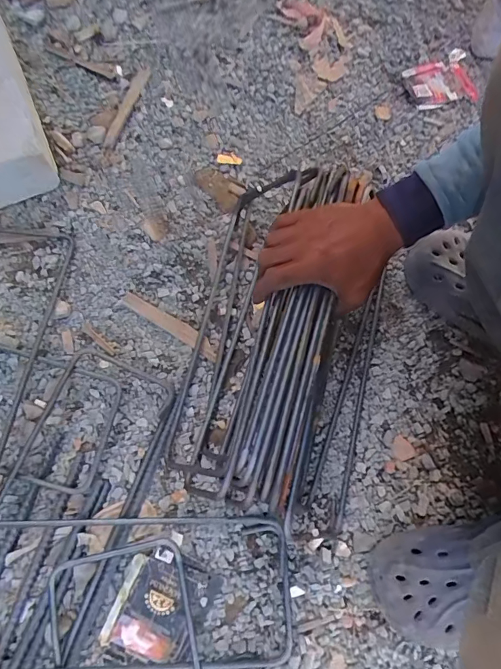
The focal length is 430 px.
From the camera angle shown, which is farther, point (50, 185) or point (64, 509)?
point (50, 185)

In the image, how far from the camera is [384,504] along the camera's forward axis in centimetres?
48.0

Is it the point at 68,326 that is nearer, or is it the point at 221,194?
the point at 68,326

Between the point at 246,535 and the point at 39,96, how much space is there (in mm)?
722

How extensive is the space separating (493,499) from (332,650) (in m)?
0.240

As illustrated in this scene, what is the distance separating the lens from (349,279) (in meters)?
0.411

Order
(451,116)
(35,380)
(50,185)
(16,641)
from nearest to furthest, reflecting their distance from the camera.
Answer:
1. (16,641)
2. (35,380)
3. (50,185)
4. (451,116)

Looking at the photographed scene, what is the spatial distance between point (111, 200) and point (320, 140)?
32.2 cm

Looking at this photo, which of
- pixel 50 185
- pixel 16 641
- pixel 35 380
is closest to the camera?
pixel 16 641

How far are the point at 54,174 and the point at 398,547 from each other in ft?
2.052

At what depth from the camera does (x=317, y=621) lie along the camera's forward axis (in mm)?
443

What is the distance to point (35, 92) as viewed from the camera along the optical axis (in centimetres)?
68.6

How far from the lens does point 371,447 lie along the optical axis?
50.2 cm

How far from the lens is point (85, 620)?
429mm

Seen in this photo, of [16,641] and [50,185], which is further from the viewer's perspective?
[50,185]

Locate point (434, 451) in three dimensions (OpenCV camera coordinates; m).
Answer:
(0.218, 0.138, 0.506)

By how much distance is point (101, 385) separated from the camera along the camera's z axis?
20.23 inches

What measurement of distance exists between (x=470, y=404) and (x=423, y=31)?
2.153 feet

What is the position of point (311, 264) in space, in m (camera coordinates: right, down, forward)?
(0.058, -0.066, 0.401)

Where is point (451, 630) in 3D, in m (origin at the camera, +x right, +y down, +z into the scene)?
(0.191, 0.280, 0.405)

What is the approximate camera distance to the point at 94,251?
58.3 cm

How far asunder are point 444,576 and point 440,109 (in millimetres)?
664

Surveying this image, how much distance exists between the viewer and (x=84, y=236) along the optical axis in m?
0.589
